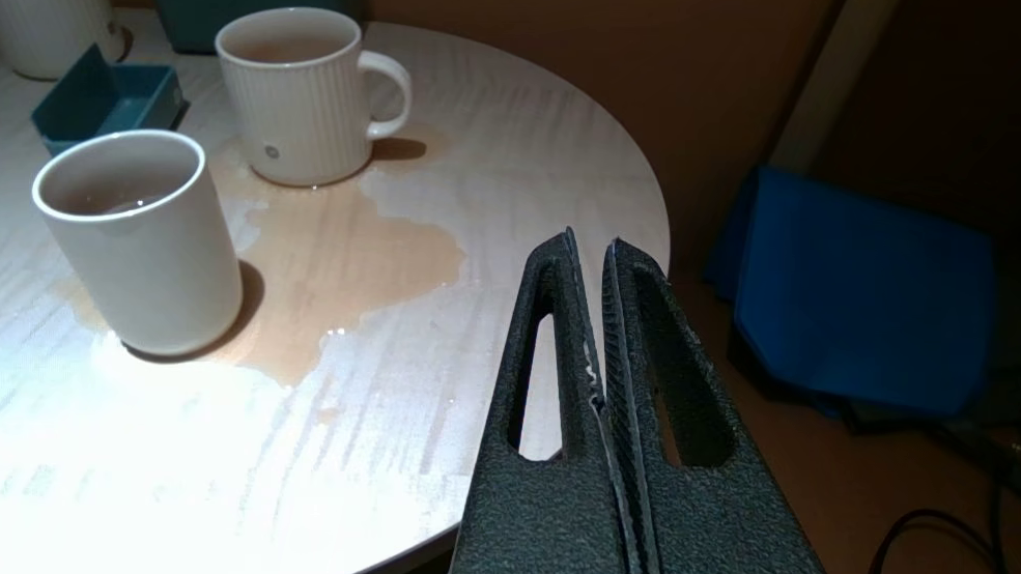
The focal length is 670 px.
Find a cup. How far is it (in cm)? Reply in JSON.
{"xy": [296, 64], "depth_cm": 41.0}
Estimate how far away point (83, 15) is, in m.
0.555
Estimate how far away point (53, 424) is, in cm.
32.5
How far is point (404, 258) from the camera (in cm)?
42.4
